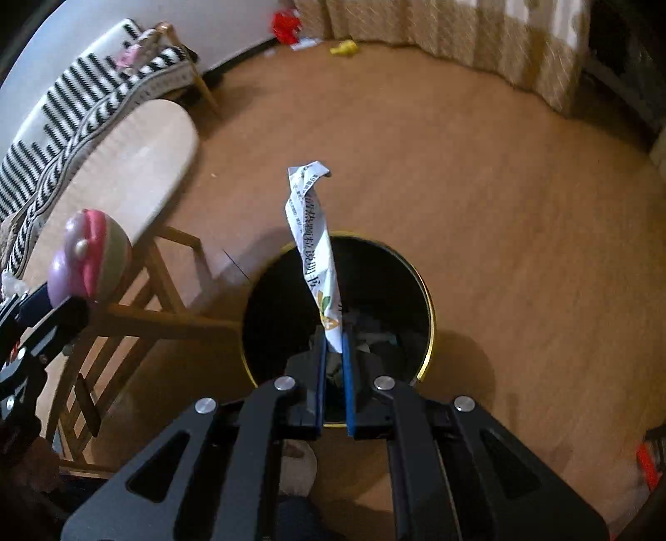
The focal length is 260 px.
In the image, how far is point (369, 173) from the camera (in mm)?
694

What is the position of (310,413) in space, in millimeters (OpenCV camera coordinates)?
(-7, 42, 68)

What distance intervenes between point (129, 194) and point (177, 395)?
0.597 metres

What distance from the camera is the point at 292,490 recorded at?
36.2 centimetres

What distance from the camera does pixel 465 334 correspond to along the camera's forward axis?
48.3 cm

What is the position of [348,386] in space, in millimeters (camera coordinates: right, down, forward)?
(5, 38, 80)

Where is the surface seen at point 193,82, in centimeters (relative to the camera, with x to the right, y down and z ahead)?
(-65.6, -88.7, 80.0)

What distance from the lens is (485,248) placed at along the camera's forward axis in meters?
0.543

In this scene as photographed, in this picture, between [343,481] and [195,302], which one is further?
[195,302]

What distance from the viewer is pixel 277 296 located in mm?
381

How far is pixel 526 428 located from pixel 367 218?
2.144ft

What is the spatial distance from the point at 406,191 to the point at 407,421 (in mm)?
665

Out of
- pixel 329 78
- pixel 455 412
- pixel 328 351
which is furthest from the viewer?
pixel 329 78

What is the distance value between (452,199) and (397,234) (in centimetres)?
19.4

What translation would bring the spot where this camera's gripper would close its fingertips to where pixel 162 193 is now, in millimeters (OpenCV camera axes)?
(-142, -102, 38)

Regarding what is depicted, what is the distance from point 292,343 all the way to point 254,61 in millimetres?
2077

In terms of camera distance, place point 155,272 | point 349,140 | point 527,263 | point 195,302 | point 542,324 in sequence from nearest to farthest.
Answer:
point 155,272, point 542,324, point 527,263, point 195,302, point 349,140

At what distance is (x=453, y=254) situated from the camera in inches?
21.85

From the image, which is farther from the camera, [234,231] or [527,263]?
[234,231]

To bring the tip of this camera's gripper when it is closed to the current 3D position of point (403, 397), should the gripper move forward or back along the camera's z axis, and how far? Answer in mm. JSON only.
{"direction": "back", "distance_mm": 58}

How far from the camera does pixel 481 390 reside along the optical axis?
0.429 metres

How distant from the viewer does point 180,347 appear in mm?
599

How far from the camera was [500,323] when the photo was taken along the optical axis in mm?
473

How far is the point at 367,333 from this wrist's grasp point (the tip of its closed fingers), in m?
0.337

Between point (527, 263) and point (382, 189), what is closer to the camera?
point (527, 263)

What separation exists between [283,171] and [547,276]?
0.831 meters

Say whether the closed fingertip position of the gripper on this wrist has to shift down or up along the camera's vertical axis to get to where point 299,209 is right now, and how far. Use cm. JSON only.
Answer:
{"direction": "up", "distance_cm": 7.2}
